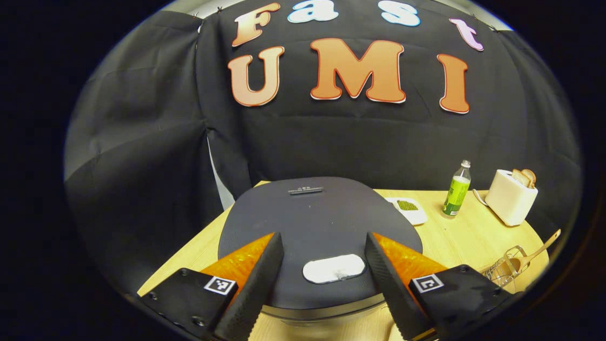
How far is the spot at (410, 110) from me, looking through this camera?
0.534 m

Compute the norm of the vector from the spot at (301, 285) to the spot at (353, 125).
0.637 m

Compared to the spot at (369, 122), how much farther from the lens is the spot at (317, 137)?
0.097 m

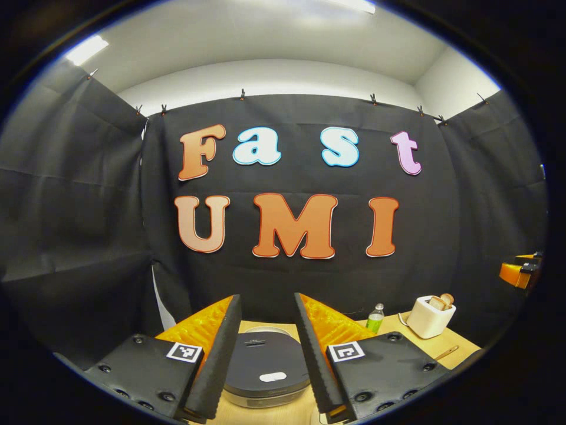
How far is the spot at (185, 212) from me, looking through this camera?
0.898 m

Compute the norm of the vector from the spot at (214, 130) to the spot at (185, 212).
0.537 m

